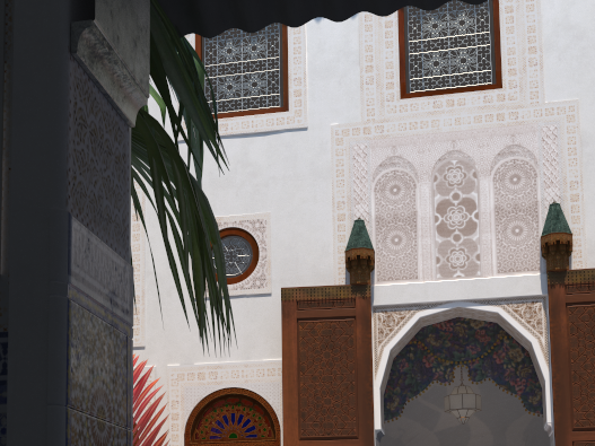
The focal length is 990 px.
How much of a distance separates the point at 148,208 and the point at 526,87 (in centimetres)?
258

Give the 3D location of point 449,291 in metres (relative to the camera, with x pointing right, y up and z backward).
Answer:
(0.96, -0.43, -6.33)

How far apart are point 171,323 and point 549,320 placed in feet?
7.97

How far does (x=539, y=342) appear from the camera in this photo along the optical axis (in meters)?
6.15

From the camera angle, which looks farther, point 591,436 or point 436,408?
point 436,408

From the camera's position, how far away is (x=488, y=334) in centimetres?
649

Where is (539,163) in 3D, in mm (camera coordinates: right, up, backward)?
(1514, 353, -6520)

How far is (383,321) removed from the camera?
20.9 feet

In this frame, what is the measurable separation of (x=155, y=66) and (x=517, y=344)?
474cm

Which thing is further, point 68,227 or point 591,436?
point 591,436

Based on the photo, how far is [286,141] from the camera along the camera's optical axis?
688 cm

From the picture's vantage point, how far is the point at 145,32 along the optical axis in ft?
6.05

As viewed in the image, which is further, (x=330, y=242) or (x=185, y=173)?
(x=330, y=242)

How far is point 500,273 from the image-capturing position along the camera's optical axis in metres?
6.33

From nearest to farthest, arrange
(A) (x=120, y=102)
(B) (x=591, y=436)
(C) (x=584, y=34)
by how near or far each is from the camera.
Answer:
(A) (x=120, y=102), (B) (x=591, y=436), (C) (x=584, y=34)

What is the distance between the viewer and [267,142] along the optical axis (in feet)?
22.6

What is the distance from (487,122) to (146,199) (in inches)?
90.6

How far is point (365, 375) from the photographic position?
6.20m

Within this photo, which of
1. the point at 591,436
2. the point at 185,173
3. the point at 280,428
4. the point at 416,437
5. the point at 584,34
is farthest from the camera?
the point at 416,437

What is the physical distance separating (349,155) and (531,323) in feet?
5.33

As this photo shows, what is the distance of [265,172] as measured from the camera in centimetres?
684

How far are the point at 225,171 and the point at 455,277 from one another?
5.63 feet

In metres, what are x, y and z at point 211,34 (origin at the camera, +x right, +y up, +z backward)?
(-0.22, 0.47, -2.68)
